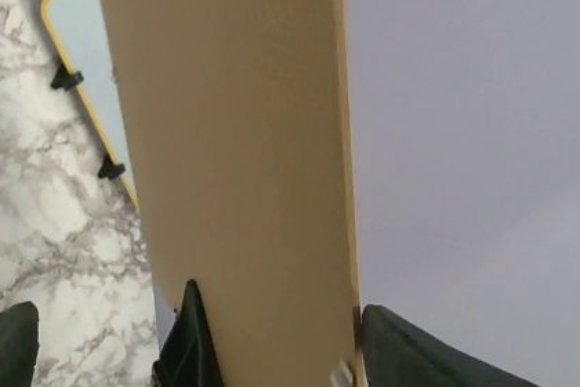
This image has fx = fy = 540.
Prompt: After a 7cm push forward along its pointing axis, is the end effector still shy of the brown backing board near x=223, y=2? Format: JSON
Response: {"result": true}

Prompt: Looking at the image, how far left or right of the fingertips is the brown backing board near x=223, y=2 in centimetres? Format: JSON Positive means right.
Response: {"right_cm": 0.7}

